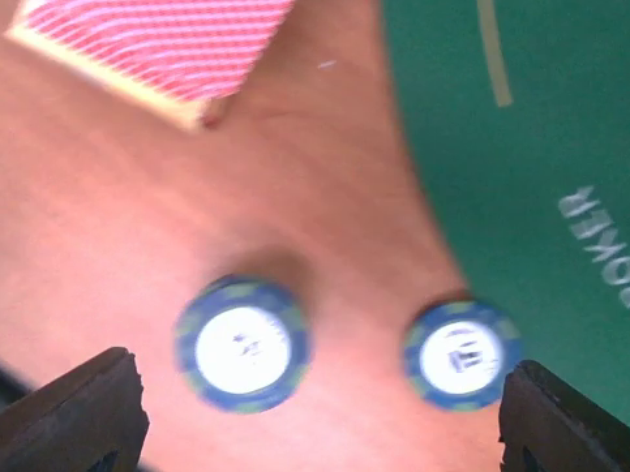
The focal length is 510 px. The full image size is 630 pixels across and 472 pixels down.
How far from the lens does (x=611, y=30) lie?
0.17 metres

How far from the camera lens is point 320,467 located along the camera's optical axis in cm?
18.9

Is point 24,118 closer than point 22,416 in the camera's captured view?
No

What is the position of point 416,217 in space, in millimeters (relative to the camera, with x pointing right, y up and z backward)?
(36, 7, -178)

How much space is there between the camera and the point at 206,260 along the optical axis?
0.18 meters

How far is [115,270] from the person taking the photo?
0.595 feet

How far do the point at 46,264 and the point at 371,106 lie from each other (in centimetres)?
12.7

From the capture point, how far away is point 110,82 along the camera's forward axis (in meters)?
0.16

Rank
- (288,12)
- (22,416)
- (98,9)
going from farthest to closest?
(288,12)
(98,9)
(22,416)

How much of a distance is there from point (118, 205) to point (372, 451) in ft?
0.41

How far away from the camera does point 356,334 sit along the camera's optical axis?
0.18 metres

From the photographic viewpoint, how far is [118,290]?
0.18 metres

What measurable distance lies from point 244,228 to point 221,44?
64 mm

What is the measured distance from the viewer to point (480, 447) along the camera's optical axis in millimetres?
187

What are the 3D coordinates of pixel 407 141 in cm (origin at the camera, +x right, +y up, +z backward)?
(3.2, 3.3, -17.4)

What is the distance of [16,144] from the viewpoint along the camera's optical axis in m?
0.18

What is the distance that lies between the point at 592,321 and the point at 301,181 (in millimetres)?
114

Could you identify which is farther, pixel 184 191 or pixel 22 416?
pixel 184 191

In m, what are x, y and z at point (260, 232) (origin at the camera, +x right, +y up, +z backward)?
(-0.019, 0.001, -0.179)

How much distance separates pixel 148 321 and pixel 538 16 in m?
0.17

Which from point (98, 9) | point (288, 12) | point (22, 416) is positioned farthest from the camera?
point (288, 12)

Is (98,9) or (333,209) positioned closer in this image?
(98,9)
